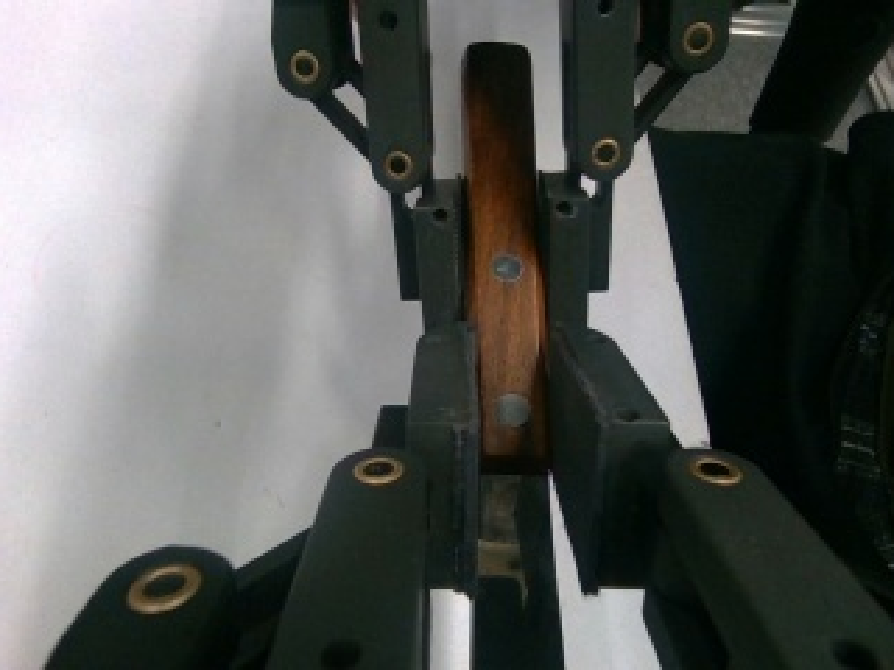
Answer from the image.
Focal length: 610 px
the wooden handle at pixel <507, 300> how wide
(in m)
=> 0.012 m
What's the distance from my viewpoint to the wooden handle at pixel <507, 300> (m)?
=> 0.097 m
